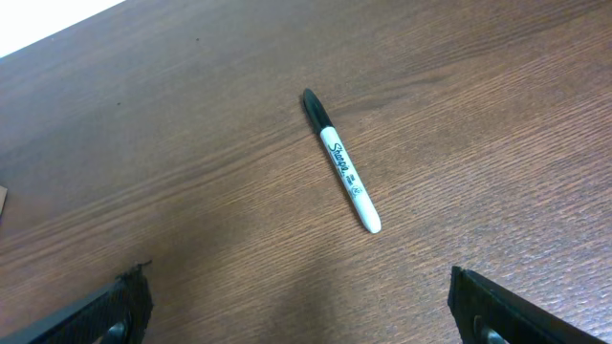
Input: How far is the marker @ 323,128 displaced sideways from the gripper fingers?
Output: 1.4 centimetres right
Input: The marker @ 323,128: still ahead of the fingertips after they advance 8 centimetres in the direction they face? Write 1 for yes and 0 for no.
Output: 1
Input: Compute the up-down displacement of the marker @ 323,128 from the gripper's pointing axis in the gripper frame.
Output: 0.3 centimetres up
